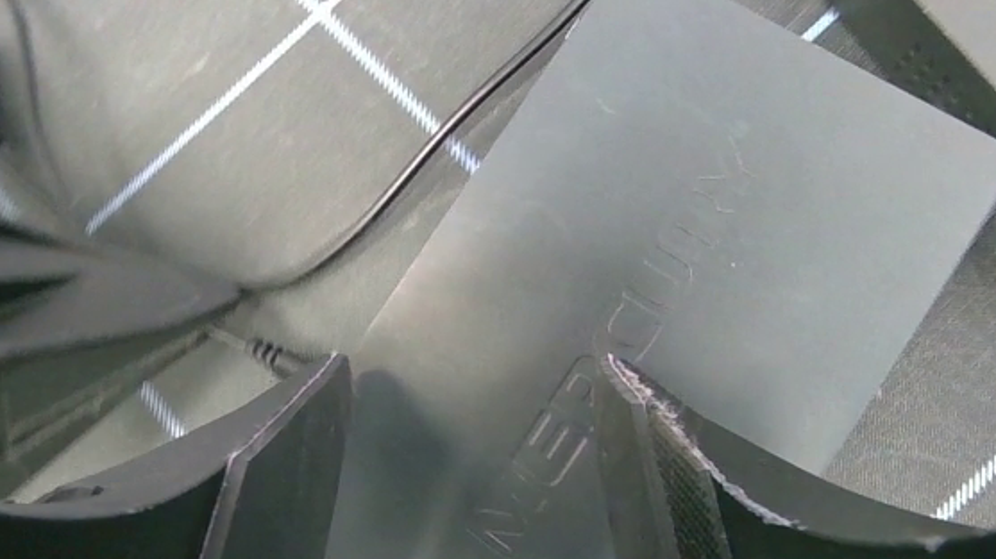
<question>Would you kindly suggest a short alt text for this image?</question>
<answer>Grey panel below gripper jaws</answer>
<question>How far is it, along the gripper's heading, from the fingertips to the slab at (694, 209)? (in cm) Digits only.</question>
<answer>3.0</answer>
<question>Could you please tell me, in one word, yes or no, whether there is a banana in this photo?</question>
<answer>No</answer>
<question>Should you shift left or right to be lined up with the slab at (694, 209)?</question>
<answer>right</answer>
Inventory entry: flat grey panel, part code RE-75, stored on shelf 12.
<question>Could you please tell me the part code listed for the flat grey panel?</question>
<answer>RE-75</answer>
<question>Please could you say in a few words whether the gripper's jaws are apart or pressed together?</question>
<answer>Apart</answer>
